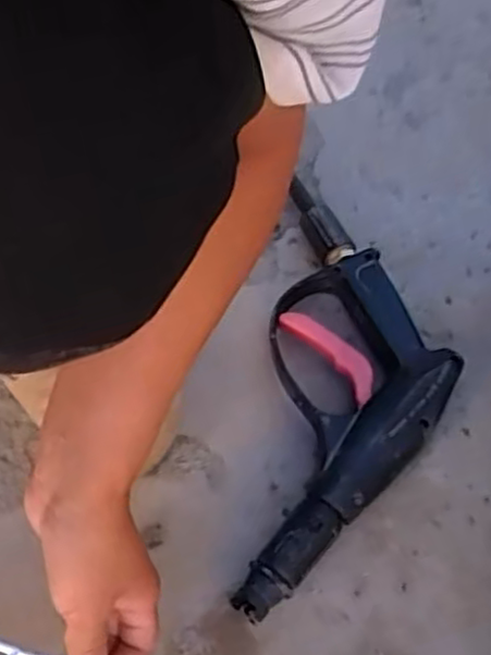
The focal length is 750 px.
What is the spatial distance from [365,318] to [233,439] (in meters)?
0.138

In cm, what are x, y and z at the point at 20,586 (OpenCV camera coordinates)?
(-15.2, 17.7, 49.1)

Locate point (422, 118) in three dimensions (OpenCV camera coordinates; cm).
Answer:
(15.9, -18.2, 68.8)

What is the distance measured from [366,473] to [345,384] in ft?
0.279

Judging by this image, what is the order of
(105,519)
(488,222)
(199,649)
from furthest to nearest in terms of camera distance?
(488,222) > (199,649) > (105,519)

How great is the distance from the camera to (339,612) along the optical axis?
484mm

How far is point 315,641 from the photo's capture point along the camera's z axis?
1.562 feet

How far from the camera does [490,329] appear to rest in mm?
598

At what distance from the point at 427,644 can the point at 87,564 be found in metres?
0.239

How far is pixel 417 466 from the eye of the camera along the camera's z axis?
53.8 centimetres

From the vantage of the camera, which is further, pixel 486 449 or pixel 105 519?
pixel 486 449

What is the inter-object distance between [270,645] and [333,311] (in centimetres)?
26.0

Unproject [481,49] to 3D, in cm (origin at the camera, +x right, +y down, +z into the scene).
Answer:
(22.4, -25.8, 73.8)

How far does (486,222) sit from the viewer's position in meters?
0.636

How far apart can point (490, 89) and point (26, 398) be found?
0.491 metres

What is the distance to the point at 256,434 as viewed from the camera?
1.783ft

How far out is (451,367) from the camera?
1.764 feet

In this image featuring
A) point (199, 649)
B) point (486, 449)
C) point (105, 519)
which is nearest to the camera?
point (105, 519)

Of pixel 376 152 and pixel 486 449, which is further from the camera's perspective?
pixel 376 152

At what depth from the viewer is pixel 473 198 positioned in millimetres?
646

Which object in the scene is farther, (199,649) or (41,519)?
(199,649)

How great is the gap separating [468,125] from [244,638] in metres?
0.477

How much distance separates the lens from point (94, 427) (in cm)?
38.1
